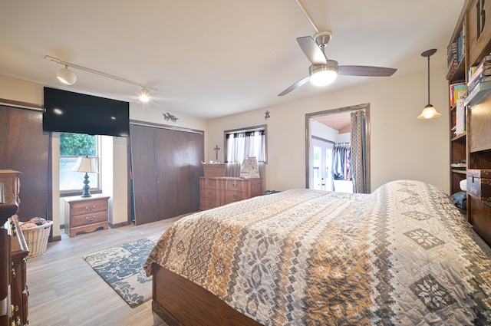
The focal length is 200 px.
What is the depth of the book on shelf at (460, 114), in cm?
158.1
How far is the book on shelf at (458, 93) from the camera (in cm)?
180.6
